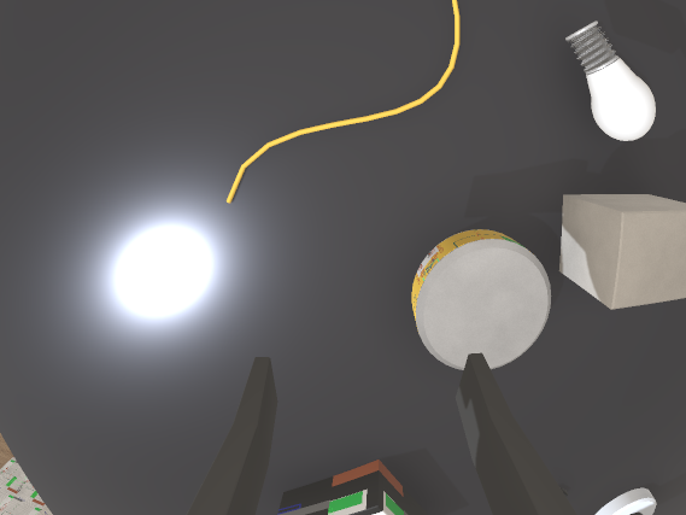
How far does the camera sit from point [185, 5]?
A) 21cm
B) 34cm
A)
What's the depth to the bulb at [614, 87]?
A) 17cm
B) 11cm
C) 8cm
A)
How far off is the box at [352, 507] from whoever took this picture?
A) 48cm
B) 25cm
B)
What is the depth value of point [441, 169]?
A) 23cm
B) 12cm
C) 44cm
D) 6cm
A)
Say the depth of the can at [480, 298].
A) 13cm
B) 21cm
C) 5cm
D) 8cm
B)
